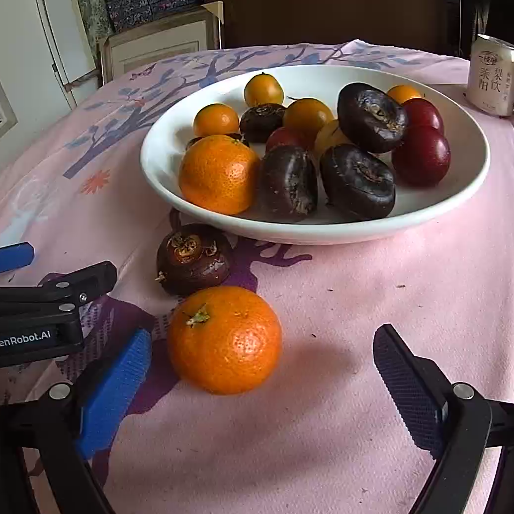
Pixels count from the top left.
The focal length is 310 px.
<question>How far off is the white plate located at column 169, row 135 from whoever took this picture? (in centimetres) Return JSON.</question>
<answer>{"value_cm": 22.7}</answer>
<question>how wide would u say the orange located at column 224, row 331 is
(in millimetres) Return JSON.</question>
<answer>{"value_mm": 43}</answer>
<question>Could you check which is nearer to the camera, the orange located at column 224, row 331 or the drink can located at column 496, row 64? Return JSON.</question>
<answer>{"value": "orange"}</answer>
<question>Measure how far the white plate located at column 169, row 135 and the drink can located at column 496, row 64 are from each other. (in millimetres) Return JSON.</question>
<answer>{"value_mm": 341}</answer>
